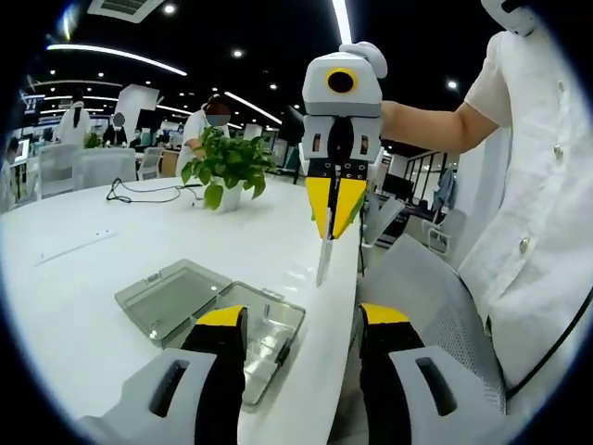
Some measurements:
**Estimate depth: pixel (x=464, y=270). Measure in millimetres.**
177 millimetres, roughly.

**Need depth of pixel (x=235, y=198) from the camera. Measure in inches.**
The depth is 27.8 inches.

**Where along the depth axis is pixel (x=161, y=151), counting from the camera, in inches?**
Roughly 87.7 inches.

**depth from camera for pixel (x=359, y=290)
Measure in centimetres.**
40.3 centimetres.

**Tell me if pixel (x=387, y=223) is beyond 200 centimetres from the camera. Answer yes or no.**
no

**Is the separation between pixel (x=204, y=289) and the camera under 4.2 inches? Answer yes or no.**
no

